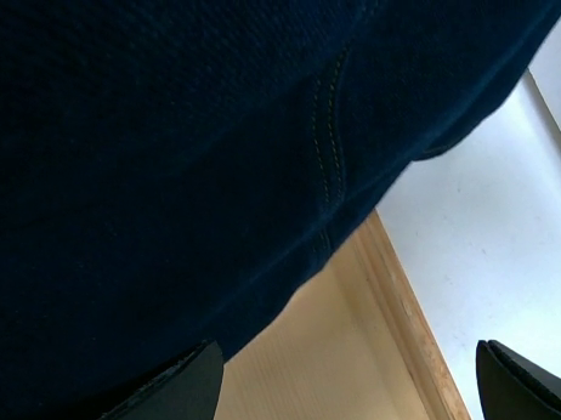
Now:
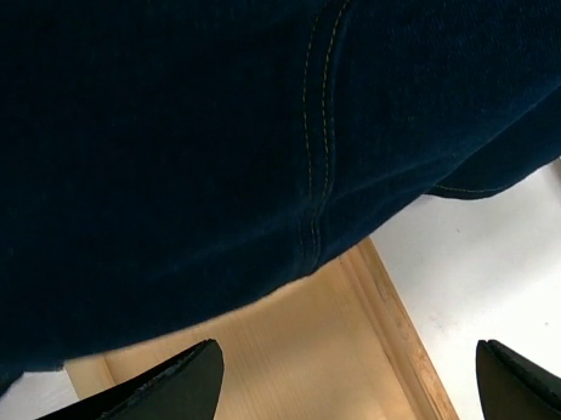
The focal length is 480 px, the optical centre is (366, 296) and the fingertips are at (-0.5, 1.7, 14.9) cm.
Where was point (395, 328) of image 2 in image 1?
[418, 345]
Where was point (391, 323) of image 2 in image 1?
[414, 340]
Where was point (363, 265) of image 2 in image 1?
[389, 281]
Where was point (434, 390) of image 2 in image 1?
[455, 408]
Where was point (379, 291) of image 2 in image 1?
[403, 308]
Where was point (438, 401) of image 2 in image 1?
[459, 419]
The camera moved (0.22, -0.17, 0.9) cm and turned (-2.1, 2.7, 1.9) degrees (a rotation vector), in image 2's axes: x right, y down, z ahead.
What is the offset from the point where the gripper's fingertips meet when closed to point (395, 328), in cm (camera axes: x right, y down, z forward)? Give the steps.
Same point in image 1: (418, 345)
Lens distortion: small
Without the rotation = (418, 345) rotated by (2.1, -2.7, -1.9) degrees = (396, 326)
Shift in y = 326 - 328 = -2 px, too small to triangulate
Estimated depth ≈ 39.9 cm
Right of the camera = (x - centre x) · depth / focal length = (395 - 366) · 39.9 / 480 = 2.4 cm
Down from the camera = (y - centre y) · depth / focal length = (328 - 296) · 39.9 / 480 = 2.7 cm
Offset = (right, down, depth) - fingertips = (2.4, 2.7, 39.9) - (-0.5, 1.7, 14.9) = (2.9, 1.0, 25.0) cm
Between the fingers? no
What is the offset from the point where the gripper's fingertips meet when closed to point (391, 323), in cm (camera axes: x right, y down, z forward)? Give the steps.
Same point in image 1: (414, 340)
Lens distortion: small
Without the rotation = (414, 340) rotated by (2.1, -2.7, -1.9) degrees = (392, 321)
Shift in y = 321 - 323 = -2 px, too small to triangulate
Estimated depth ≈ 40.2 cm
Right of the camera = (x - centre x) · depth / focal length = (391 - 366) · 40.2 / 480 = 2.1 cm
Down from the camera = (y - centre y) · depth / focal length = (323 - 296) · 40.2 / 480 = 2.3 cm
Offset = (right, down, depth) - fingertips = (2.1, 2.3, 40.2) - (-0.5, 1.7, 14.9) = (2.6, 0.6, 25.3) cm
Between the fingers? no
